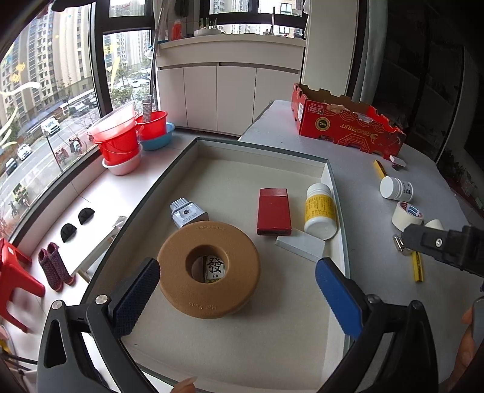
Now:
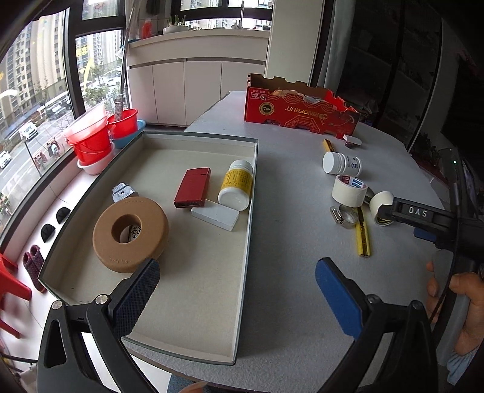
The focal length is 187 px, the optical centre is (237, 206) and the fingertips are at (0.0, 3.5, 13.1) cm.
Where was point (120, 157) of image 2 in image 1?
[175, 166]
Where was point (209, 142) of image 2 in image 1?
[273, 157]
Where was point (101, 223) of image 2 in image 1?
[169, 254]
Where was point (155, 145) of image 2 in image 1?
[212, 154]
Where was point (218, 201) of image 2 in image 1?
[304, 230]
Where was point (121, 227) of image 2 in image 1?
[193, 258]
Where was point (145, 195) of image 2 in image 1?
[217, 216]
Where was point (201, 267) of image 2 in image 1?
[293, 306]
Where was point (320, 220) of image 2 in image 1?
[386, 248]
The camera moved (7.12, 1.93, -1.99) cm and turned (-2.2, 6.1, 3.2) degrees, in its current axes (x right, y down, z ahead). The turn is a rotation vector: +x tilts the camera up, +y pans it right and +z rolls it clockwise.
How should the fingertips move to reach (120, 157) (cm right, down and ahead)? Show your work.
Match in image 1: (175, 166)
Lens distortion: too large to triangulate
Depth by eye: about 23.5 cm
Right of the camera: about -17.7 cm
Down from the camera: about -7.4 cm
From the fingertips = (right, down, depth) - fingertips = (-17.7, -7.4, 23.5) - (0.0, 3.5, 13.1) = (-17.7, -10.9, 10.4) cm
Would the fingertips close on that exact spot? no
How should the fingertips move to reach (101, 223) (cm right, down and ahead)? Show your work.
Match in image 1: (169, 254)
Lens distortion: too large to triangulate
Depth by eye: about 15.2 cm
Right of the camera: about -13.8 cm
Down from the camera: about 1.8 cm
From the fingertips = (right, down, depth) - fingertips = (-13.8, 1.8, 15.2) - (0.0, 3.5, 13.1) = (-13.8, -1.7, 2.1) cm
Would the fingertips close on that exact spot? no
